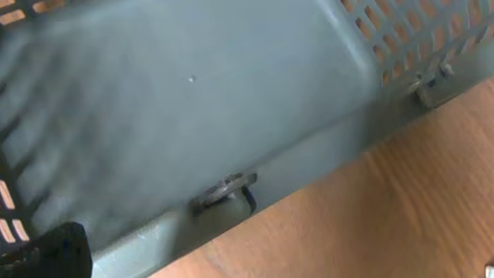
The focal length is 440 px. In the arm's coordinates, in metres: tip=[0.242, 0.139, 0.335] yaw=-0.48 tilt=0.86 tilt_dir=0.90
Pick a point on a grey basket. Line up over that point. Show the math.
Grey basket: at (106, 67)
Where the gripper would land: (209, 265)
Gap right in the image ≈ -0.117 m
Gap up in the image ≈ 0.186 m
Image right, in the arm's axes = (cos(yaw), sin(yaw)) = (cos(-0.48), sin(-0.48)) = (0.887, -0.462)
Image up, in the arm's axes = (-sin(yaw), cos(yaw)) = (0.462, 0.887)
Move = gap right × image right + gap up × image up = -0.117 × (0.887, -0.462) + 0.186 × (0.462, 0.887) = (-0.018, 0.219) m
Target = tip + move = (0.242, 0.139) + (-0.018, 0.219) = (0.224, 0.358) m
Distance to move = √((-0.018)² + 0.219²) = 0.220 m
Already lined up (within 0.02 m)? 0.220 ≥ 0.02, so no
